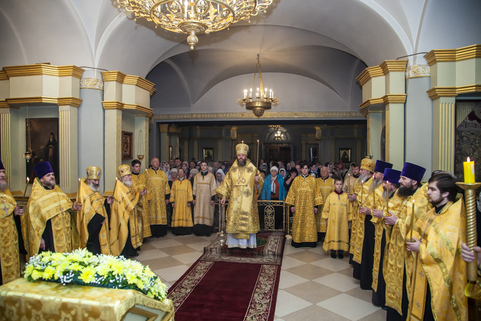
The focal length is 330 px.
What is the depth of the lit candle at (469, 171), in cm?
187.6
